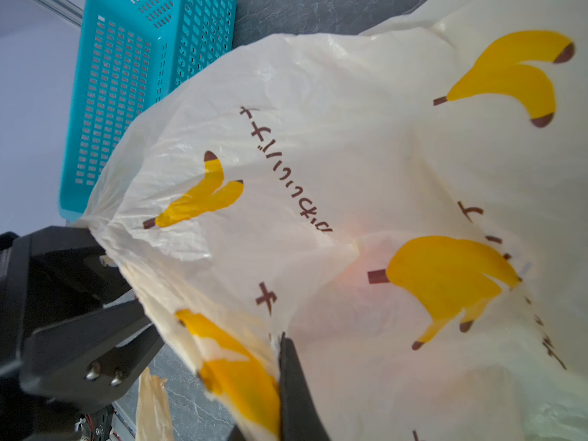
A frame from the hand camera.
### Report the depth value at point (100,140).
37.5 cm

### Distance from camera to point (194,420) minus distance to point (300,73): what is it?
17.3 cm

### Work out how far point (7,288) is from the camera's viewpoint.
10.7 cm

### Find the distance between point (300,73) and point (100,140).
39.3 cm

### Distance of point (311,407) relative to point (265,92)?
14.2 cm

### Estimate the distance between the camera and point (265,92).
14.5 cm

